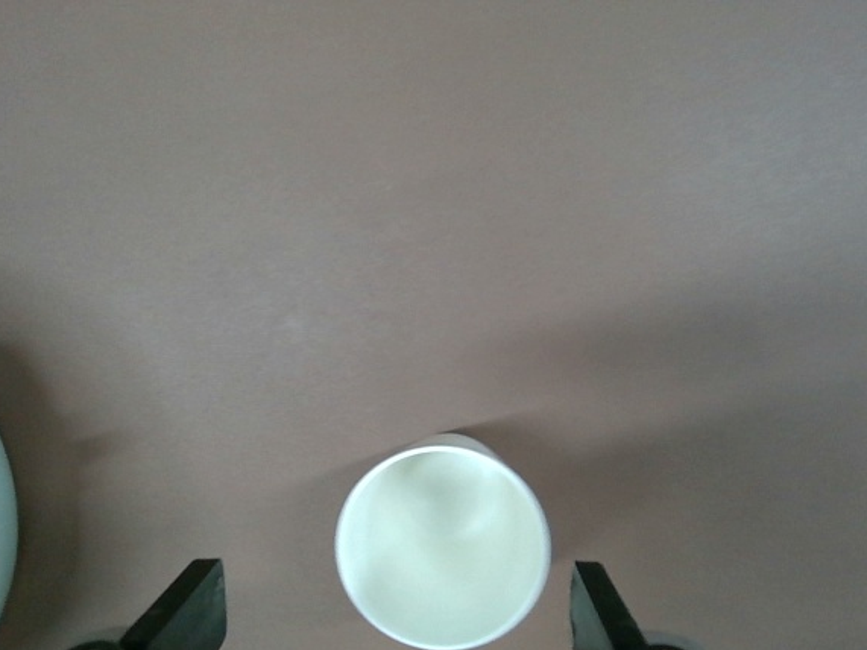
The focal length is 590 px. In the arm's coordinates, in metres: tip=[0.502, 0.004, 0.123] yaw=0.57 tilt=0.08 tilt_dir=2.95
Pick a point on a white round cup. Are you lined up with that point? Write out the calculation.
White round cup: pixel (441, 532)
Going straight down, the gripper lands at: (428, 490)
Gap right in the picture ≈ 0.006 m
Gap up in the picture ≈ -0.019 m
Picture right, in the arm's axes = (cos(yaw), sin(yaw)) = (cos(0.57), sin(0.57)) = (0.842, 0.540)
Picture up, in the arm's axes = (-sin(yaw), cos(yaw)) = (-0.540, 0.842)
Move = gap right * picture right + gap up * picture up = 0.006 * (0.842, 0.540) + (-0.019) * (-0.540, 0.842) = (0.015, -0.013) m
New position = tip + move = (0.502, 0.004) + (0.015, -0.013) = (0.517, -0.009) m
Length of the move = sqrt(0.015^2 + (-0.013)^2) = 0.01985 m
Lined up (within 0.02 m)? 0.01985 < 0.02, so yes
